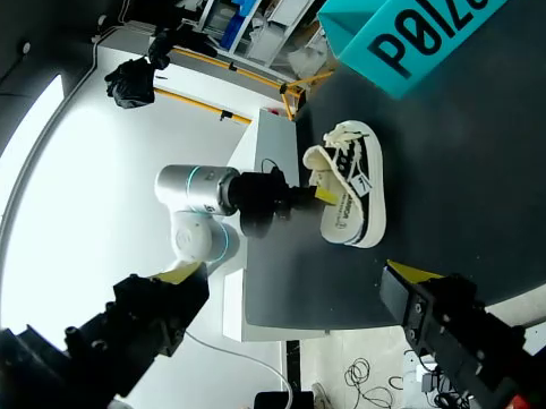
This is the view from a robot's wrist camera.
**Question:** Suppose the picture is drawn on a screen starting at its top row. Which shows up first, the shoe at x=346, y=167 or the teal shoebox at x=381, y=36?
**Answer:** the teal shoebox

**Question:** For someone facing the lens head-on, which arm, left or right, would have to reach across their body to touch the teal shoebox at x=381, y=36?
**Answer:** right

